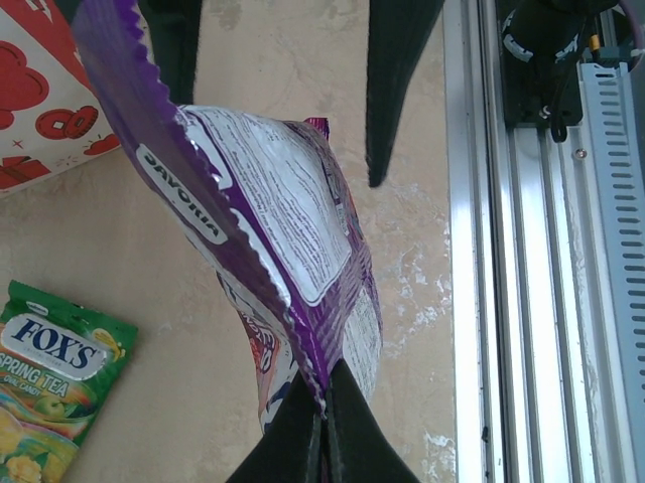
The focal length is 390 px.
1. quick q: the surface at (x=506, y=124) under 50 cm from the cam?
yes
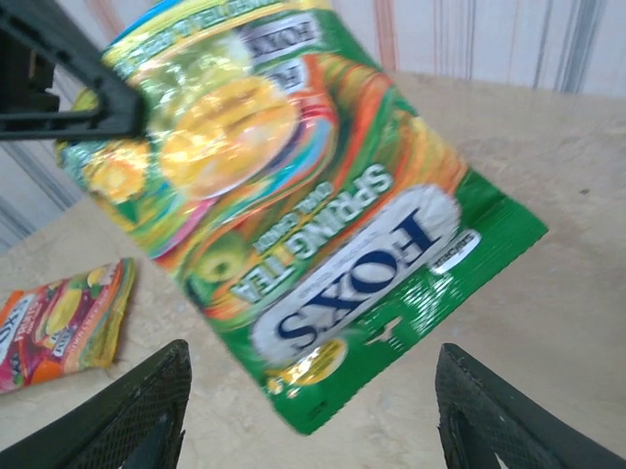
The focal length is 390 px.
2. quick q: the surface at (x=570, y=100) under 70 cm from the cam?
yes
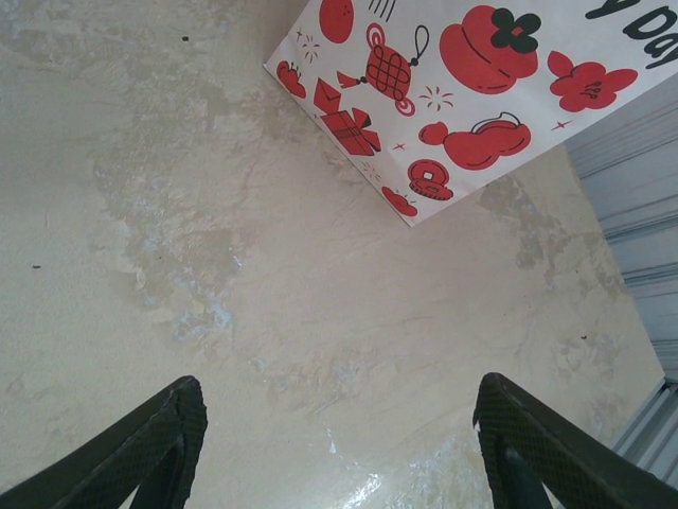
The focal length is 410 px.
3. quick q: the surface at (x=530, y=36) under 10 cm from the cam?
no
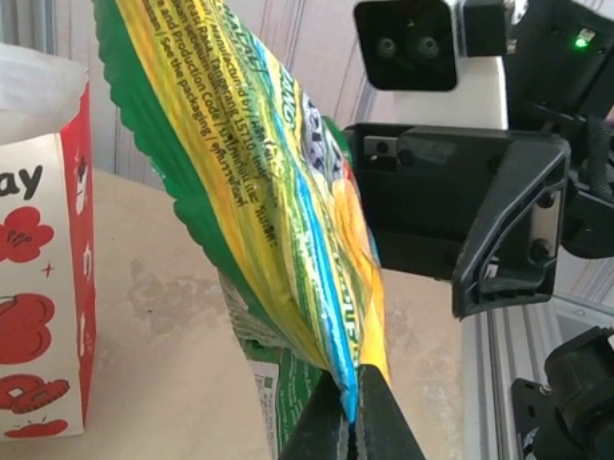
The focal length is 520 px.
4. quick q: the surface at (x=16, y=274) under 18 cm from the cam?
no
